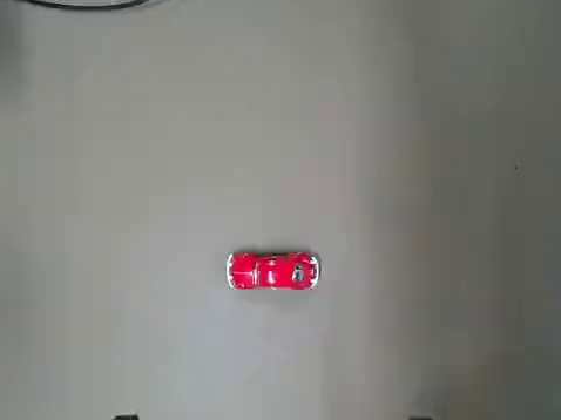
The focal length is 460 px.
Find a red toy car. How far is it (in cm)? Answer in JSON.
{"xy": [295, 271], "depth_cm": 56.9}
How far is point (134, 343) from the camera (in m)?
0.621
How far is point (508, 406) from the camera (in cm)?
61.5
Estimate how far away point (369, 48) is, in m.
0.559
